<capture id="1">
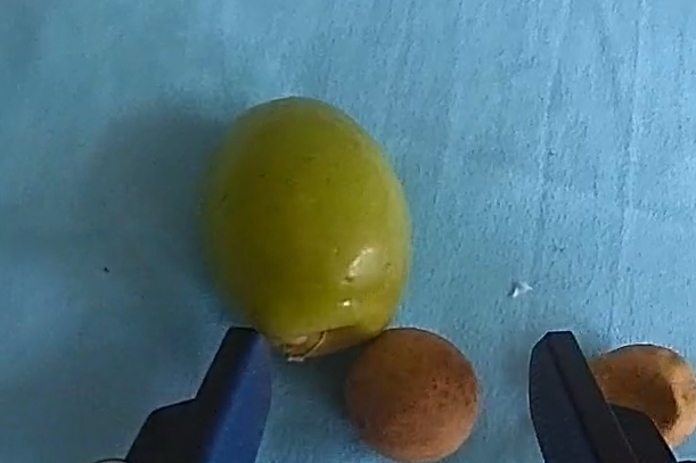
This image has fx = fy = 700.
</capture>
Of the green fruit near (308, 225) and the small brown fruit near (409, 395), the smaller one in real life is the small brown fruit.
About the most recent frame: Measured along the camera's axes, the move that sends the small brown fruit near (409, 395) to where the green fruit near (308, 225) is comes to 1.7 cm to the left, 3.1 cm up and 0.2 cm back.
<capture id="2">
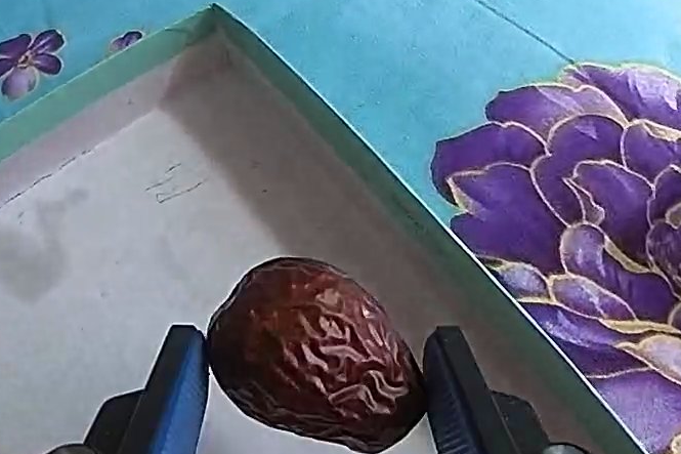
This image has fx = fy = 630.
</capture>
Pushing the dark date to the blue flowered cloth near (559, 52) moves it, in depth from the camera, farther
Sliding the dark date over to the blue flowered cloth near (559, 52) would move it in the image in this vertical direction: up.
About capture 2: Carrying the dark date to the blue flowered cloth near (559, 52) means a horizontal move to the right in the frame.
